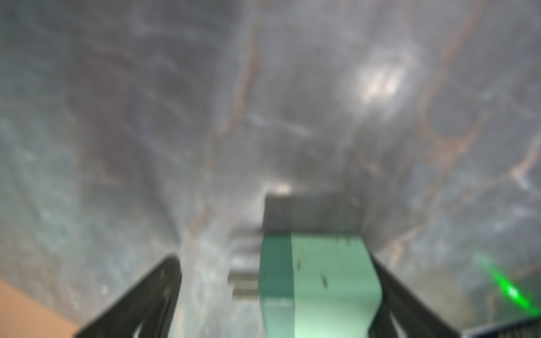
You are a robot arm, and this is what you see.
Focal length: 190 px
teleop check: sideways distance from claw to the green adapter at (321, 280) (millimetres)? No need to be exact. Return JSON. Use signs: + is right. {"right_mm": 21}
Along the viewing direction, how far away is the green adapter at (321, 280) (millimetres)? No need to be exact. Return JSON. {"value_mm": 74}
